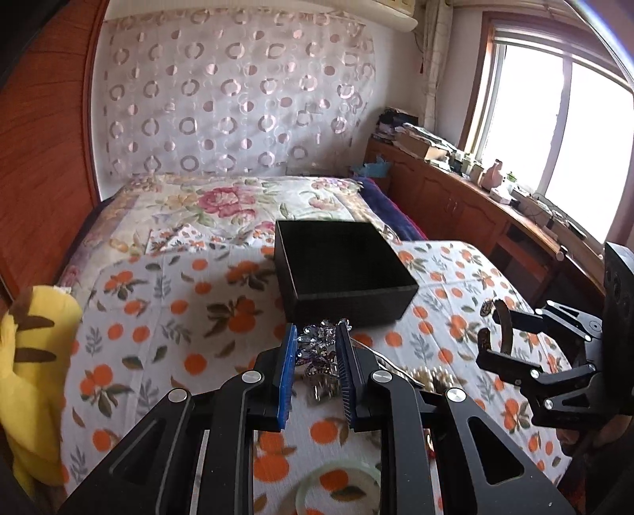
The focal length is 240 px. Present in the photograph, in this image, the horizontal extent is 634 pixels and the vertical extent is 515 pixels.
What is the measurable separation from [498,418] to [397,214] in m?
1.11

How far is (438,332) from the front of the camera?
25.9 cm

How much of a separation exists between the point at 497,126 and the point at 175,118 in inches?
99.78

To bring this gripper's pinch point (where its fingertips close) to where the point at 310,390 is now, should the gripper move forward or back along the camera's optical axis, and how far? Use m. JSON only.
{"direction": "forward", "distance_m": 0.059}

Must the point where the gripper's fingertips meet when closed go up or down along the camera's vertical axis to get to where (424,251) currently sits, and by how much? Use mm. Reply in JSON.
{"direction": "up", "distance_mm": 66}

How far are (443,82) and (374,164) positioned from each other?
1117mm

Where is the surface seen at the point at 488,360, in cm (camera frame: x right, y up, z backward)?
(12.4, -6.5, -13.4)

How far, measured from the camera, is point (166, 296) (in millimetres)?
234

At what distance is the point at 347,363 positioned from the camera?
8.4 cm

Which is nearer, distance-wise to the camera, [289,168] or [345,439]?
[345,439]

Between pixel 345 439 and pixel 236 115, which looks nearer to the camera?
pixel 345 439

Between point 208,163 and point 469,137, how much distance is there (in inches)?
84.55

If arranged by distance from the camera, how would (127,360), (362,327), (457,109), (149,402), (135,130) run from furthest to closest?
(457,109)
(135,130)
(362,327)
(127,360)
(149,402)

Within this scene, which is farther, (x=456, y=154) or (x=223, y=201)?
(x=456, y=154)

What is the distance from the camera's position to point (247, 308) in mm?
246

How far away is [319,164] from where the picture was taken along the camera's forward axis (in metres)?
2.04

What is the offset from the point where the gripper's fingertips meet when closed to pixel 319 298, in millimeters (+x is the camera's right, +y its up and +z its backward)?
(2, 11, -66)

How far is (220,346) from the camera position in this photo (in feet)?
0.67

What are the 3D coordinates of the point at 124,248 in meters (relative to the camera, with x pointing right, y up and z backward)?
(-0.606, 0.065, -0.592)

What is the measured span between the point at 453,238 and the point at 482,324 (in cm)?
132.1

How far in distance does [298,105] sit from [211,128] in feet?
2.39

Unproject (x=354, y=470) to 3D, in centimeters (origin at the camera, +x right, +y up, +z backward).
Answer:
(2.9, -15.3, -13.7)

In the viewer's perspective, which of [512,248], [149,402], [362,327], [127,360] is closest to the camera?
[149,402]

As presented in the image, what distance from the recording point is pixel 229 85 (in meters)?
1.37

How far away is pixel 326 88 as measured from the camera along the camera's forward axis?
1604 mm

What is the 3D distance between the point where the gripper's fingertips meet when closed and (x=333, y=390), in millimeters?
91

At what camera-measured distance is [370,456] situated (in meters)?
0.15
